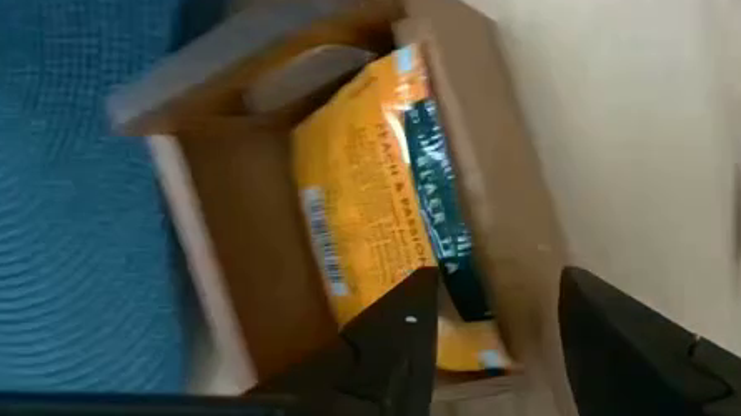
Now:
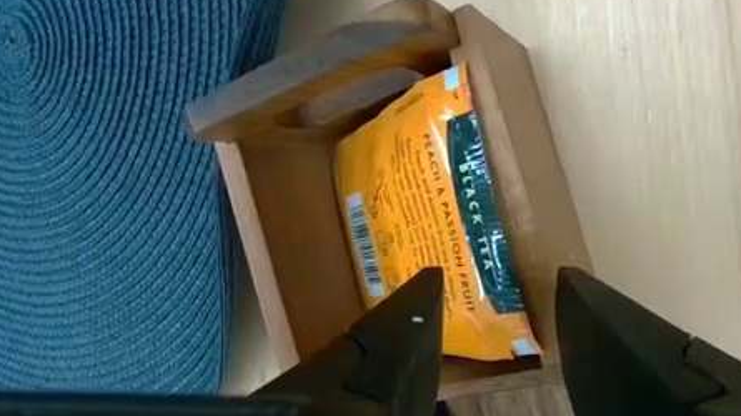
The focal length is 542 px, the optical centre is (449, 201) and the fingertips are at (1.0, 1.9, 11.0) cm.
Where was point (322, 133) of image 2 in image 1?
[271, 122]
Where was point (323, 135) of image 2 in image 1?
[273, 124]
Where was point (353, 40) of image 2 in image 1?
[280, 14]
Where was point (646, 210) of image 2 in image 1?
[625, 194]
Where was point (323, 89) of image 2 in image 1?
[257, 71]
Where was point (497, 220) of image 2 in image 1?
[460, 219]
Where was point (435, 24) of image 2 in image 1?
out of view
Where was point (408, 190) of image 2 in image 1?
[365, 185]
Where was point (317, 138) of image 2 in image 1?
[266, 127]
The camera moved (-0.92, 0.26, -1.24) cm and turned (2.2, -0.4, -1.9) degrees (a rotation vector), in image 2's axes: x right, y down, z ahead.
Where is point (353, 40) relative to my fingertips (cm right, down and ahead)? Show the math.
Match in image 1: (280, 14)
Lens distortion: small
With the camera's turn undone = (280, 14) rotated by (-2.2, 0.4, 1.9) degrees = (292, 32)
Shift in x = 292 − 353 = -61 px
Pixels from centre = 292 − 449 = -157 px
Depth = (focal length × move right − pixels from centre × move ahead) ÷ shift = (542 × (-0.92) − (-157) × (-1.24)) ÷ (-61) = (-498.64 − 194.68) ÷ (-61) = -693.32 ÷ (-61) = 11.4 cm
Right of the camera = (x − centre x) × depth ÷ focal length = (353 − 449) × 11.4 ÷ 542 = -2.0 cm
Down from the camera = (y − centre y) × depth ÷ focal length = (40 − 201) × 11.4 ÷ 542 = -3.4 cm
Offset = (right, down, depth) − fingertips = (-2.0, -3.4, 11.4) − (1.0, 1.9, 11.0) = (-3.0, -5.3, 0.4) cm
Is that point where the fingertips would close? no
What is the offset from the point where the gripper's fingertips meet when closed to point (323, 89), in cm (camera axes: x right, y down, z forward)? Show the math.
Match in image 1: (257, 71)
Lens distortion: small
With the camera's turn undone = (257, 71) rotated by (-2.2, 0.4, 1.9) degrees = (267, 87)
Shift in x = 267 − 323 = -56 px
Pixels from centre = 267 − 449 = -182 px
Depth = (focal length × move right − pixels from centre × move ahead) ÷ shift = (542 × (-0.92) − (-182) × (-1.24)) ÷ (-56) = (-498.64 − 225.68) ÷ (-56) = -724.32 ÷ (-56) = 12.9 cm
Right of the camera = (x − centre x) × depth ÷ focal length = (323 − 449) × 12.9 ÷ 542 = -3.0 cm
Down from the camera = (y − centre y) × depth ÷ focal length = (89 − 201) × 12.9 ÷ 542 = -2.7 cm
Offset = (right, down, depth) − fingertips = (-3.0, -2.7, 12.9) − (1.0, 1.9, 11.0) = (-4.0, -4.6, 1.9) cm
Is that point where the fingertips would close? no
